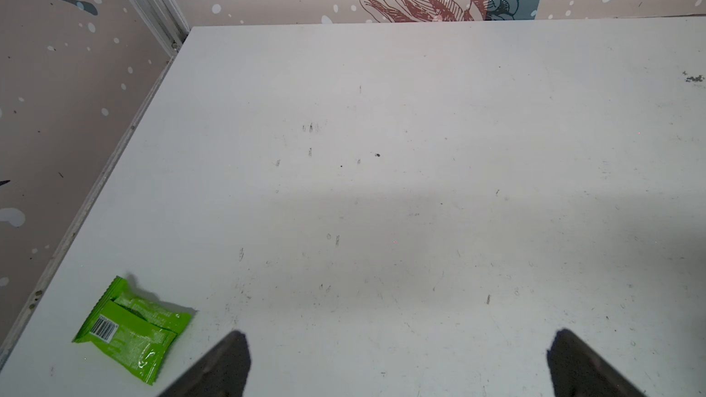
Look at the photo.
How far do I shift left or right to line up with the white barcode label? In centimeters, please.
left by 25.4 cm

Along the gripper's pointing direction, would the white barcode label lie beyond a 20 cm advance? (Y/N)
N

